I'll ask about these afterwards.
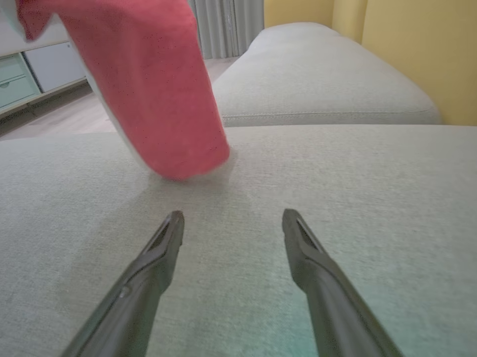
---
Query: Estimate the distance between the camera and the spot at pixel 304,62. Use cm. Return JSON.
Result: {"estimate_cm": 74.7}
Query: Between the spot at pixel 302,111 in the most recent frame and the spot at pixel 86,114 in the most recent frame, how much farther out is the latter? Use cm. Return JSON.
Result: {"estimate_cm": 135.9}
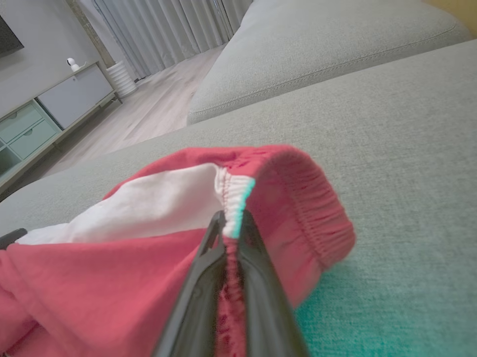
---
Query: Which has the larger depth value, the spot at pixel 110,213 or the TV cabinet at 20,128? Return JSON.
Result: {"estimate": "TV cabinet at 20,128"}
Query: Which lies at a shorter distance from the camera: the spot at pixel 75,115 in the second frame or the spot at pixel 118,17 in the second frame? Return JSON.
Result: {"estimate": "spot at pixel 75,115 in the second frame"}
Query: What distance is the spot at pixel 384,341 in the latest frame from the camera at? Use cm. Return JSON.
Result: {"estimate_cm": 8.8}
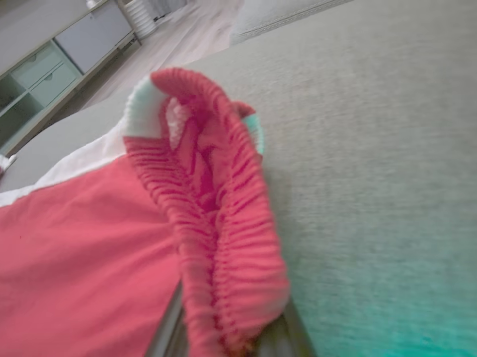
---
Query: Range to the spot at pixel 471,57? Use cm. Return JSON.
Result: {"estimate_cm": 11.5}
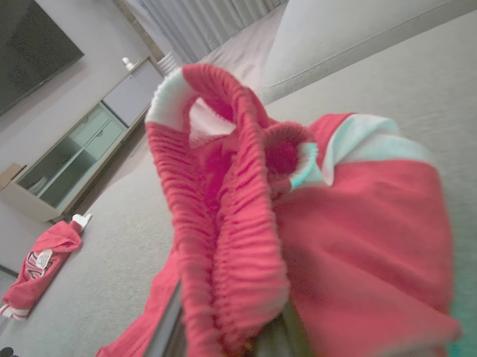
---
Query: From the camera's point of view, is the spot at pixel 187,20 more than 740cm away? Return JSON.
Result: {"estimate": false}
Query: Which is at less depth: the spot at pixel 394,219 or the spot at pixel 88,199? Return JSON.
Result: {"estimate": "spot at pixel 394,219"}
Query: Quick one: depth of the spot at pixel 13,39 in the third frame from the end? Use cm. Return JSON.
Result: {"estimate_cm": 207.1}
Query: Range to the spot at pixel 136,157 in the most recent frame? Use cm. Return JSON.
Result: {"estimate_cm": 207.9}
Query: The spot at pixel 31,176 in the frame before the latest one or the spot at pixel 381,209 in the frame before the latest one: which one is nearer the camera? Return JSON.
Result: {"estimate": "spot at pixel 381,209 in the frame before the latest one"}
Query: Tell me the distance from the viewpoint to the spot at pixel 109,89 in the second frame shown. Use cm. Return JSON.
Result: {"estimate_cm": 274.0}
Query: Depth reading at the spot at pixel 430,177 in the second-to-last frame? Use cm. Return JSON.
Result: {"estimate_cm": 8.5}
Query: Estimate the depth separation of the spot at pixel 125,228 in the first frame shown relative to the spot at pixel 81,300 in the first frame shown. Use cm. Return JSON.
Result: {"estimate_cm": 4.7}
